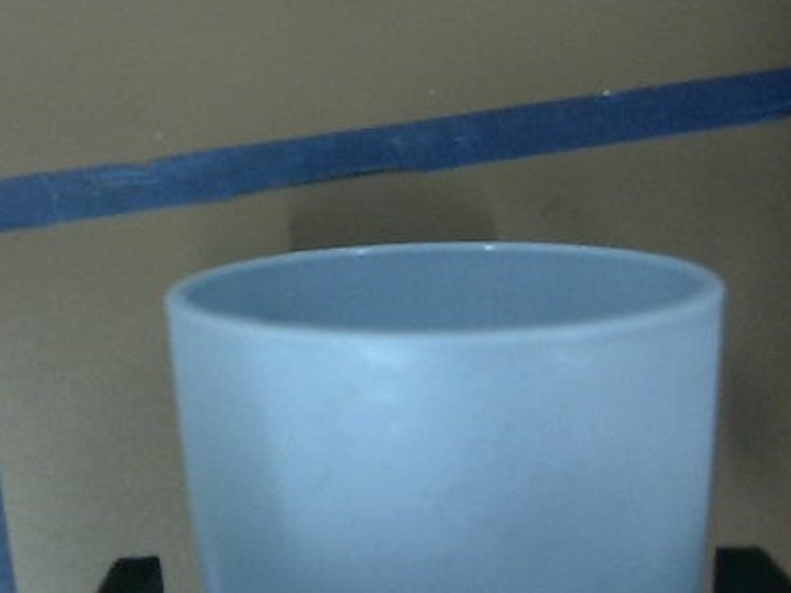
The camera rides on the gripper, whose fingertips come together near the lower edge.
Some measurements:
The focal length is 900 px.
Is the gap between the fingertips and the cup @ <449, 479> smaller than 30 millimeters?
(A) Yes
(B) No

B

